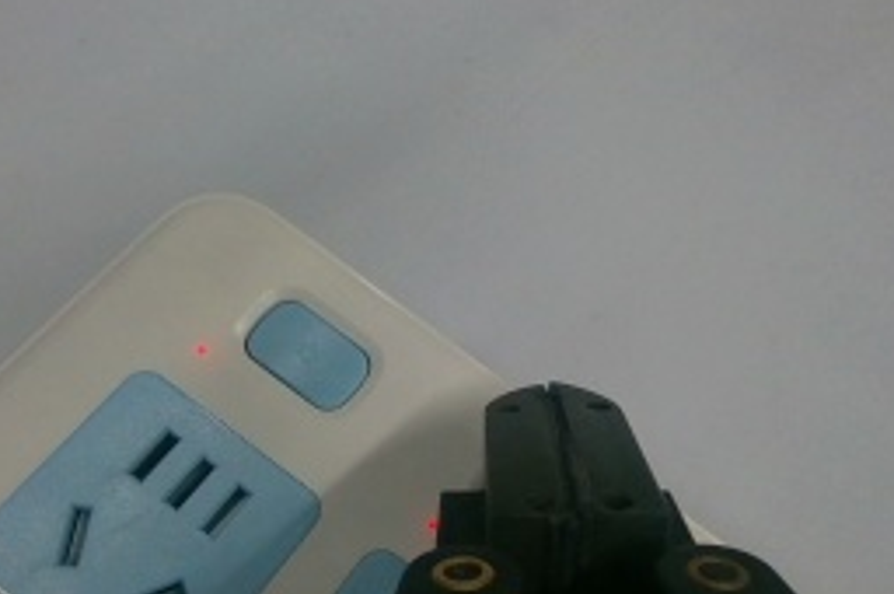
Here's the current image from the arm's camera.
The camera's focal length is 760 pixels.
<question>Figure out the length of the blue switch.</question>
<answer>1.8 cm</answer>
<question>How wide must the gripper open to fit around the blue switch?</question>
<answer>1.1 cm</answer>
